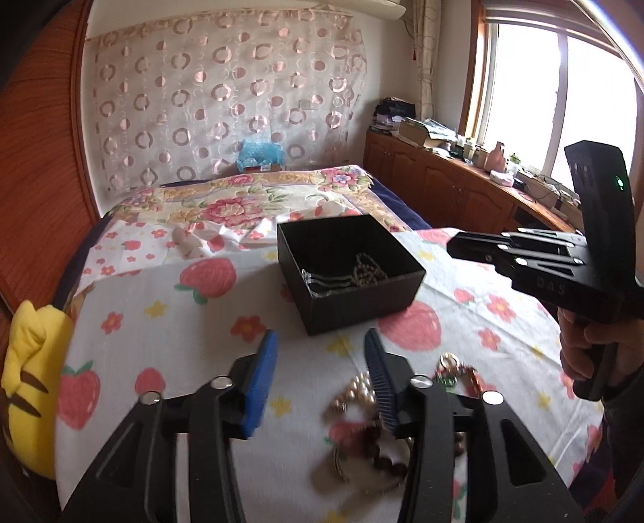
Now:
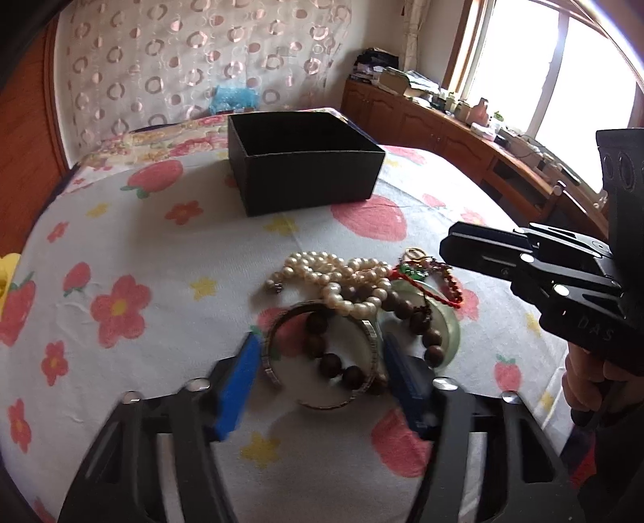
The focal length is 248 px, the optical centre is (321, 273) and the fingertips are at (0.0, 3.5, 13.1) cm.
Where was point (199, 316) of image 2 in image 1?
[281, 431]
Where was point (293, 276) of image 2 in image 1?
[355, 398]
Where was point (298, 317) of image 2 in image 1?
[359, 429]
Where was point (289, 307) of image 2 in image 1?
[352, 423]
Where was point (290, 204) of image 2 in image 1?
[344, 324]
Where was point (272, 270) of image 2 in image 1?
[336, 391]
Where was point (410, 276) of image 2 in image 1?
[443, 385]
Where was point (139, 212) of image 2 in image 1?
[200, 320]
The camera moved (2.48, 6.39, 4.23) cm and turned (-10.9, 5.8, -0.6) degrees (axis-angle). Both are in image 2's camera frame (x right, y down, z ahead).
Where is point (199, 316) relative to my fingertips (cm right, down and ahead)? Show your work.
Same point in image 1: (281, 431)
Lens distortion: too large to triangulate
Estimated depth ~ 13.8 cm
Right of the camera ~ -7.5 cm
Down from the camera ~ 2.6 cm
Offset = (right, down, depth) - fingertips = (-7.5, 2.6, 13.8) - (0.0, 3.5, 13.1) = (-7.5, -0.9, 0.7) cm
Between the fingers? no
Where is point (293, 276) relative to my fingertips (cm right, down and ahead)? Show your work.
Same point in image 1: (355, 398)
Lens distortion: too large to triangulate
Estimated depth ~ 15.9 cm
Right of the camera = (x - centre x) * depth / focal length = (293 - 321) * 15.9 / 248 = -1.8 cm
Down from the camera = (y - centre y) * depth / focal length = (276 - 273) * 15.9 / 248 = 0.2 cm
Offset = (right, down, depth) - fingertips = (-1.8, 0.2, 15.9) - (0.0, 3.5, 13.1) = (-1.8, -3.3, 2.8) cm
Between the fingers? no
